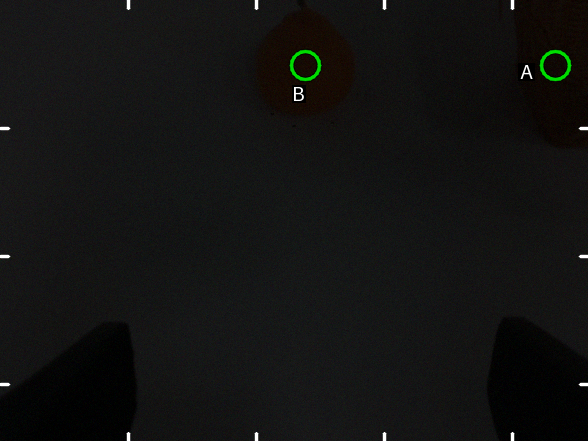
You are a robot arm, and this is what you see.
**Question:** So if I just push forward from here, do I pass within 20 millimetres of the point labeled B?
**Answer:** No.

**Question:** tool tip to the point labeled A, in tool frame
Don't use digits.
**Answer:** Right one hundred eighty-three millimetres, up fifty-two millimetres, forward two hundred thirty-eight millimetres.

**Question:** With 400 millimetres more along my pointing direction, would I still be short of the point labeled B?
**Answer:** No.

